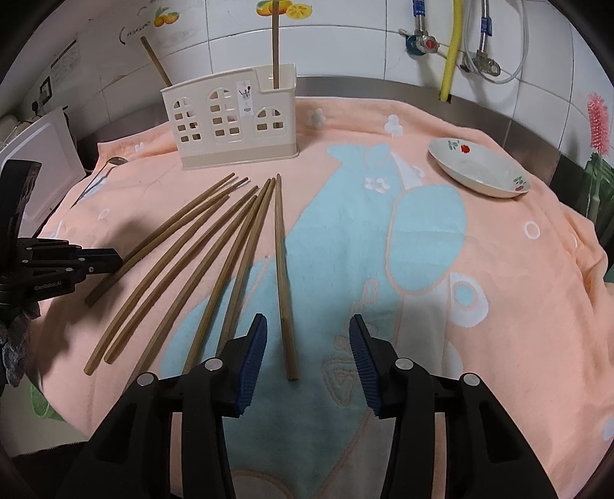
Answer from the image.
Judging by eye, point (353,133) is thirty-eight centimetres from the camera.
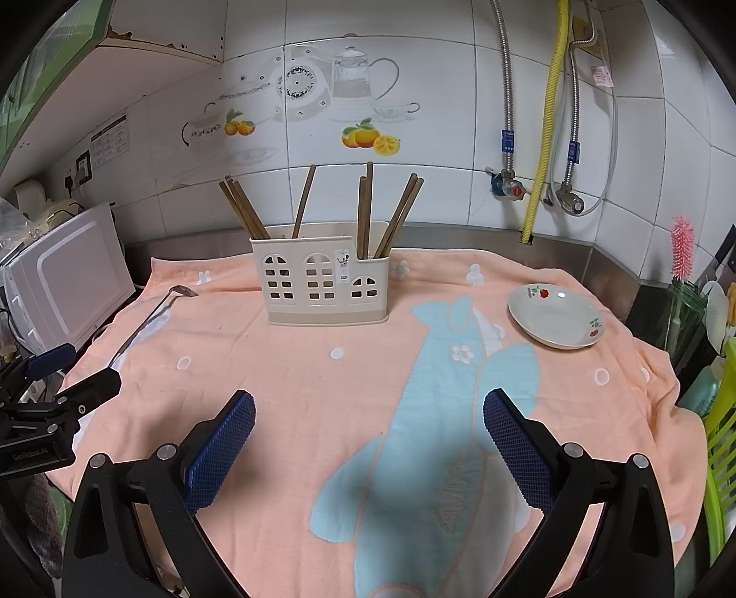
Judging by eye, point (546,388) is thirty-one centimetres from the camera.
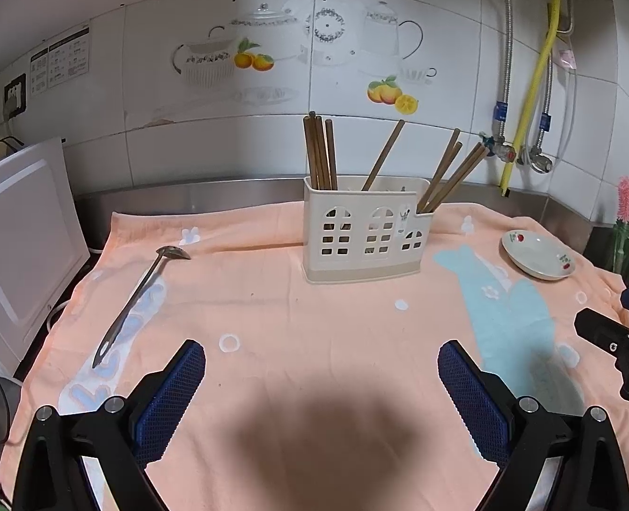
Judging by eye, point (556,348) is thirty centimetres from the camera.
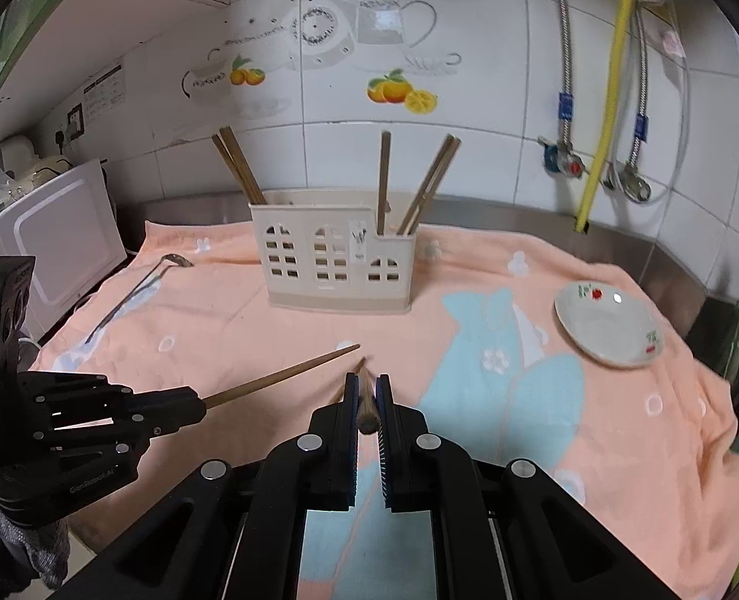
Judging by eye, point (141,359) is thirty-one centimetres from the camera.
